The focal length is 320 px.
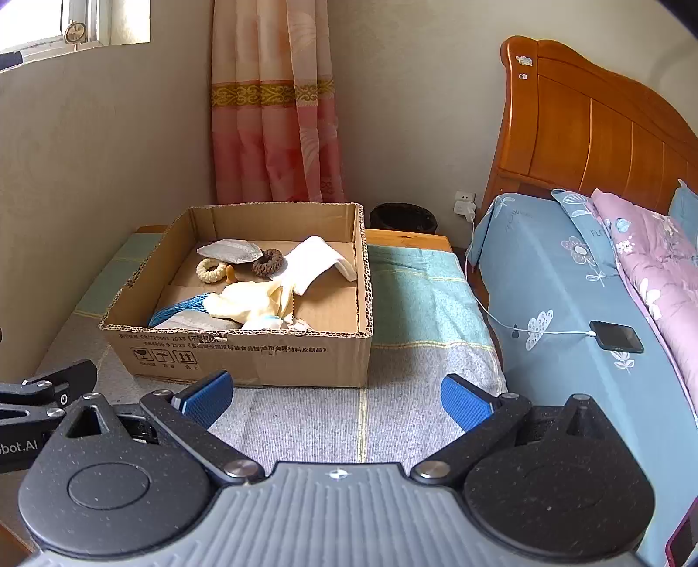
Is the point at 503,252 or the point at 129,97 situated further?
the point at 503,252

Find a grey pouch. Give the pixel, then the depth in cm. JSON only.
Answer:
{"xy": [229, 252], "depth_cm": 40.2}

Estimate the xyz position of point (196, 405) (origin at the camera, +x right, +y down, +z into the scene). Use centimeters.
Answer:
(-4.7, 3.6, 9.8)

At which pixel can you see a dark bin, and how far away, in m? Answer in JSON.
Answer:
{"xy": [403, 216], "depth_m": 1.277}

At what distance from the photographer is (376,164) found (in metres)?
1.20

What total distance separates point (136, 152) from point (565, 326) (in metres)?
0.96

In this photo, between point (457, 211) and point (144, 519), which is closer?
point (144, 519)

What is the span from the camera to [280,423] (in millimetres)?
277

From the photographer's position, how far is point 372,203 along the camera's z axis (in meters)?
1.31

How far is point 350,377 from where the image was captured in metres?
0.29

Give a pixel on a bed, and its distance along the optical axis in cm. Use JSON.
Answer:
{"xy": [567, 279], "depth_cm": 66.2}

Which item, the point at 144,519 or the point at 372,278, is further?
the point at 372,278

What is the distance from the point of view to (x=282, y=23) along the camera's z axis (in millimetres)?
591

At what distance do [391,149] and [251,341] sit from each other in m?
1.13

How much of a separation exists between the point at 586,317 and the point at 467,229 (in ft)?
2.83

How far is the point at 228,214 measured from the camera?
445 millimetres

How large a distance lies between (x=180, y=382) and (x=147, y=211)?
438 millimetres

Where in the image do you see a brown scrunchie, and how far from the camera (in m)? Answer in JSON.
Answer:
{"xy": [267, 261], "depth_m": 0.423}

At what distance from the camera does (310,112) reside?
2.547 feet

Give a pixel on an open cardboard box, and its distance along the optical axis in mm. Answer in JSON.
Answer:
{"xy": [244, 357], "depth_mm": 268}

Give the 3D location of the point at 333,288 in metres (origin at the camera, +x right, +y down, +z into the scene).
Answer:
(-0.005, -0.013, 0.385)

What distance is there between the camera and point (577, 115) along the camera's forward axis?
817 millimetres

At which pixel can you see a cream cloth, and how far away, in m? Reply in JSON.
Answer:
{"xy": [248, 301], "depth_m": 0.332}
